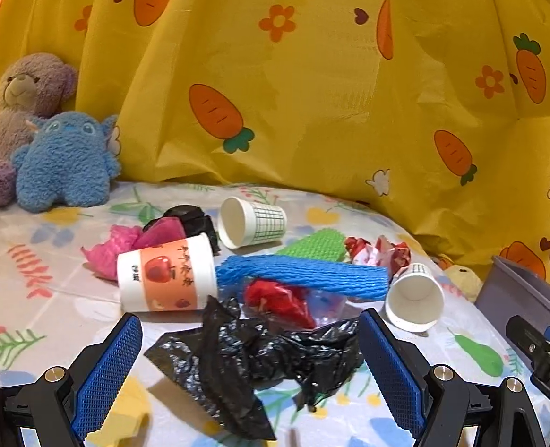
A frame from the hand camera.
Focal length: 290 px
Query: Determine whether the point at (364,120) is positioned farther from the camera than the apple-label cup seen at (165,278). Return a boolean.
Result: true
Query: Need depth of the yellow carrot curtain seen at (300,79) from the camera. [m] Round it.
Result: 0.48
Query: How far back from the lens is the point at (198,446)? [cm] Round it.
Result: 13
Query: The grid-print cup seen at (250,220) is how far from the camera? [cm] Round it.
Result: 36
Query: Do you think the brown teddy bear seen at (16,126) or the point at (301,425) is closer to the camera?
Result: point at (301,425)
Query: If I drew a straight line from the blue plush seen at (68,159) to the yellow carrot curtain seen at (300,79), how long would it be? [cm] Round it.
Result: 42
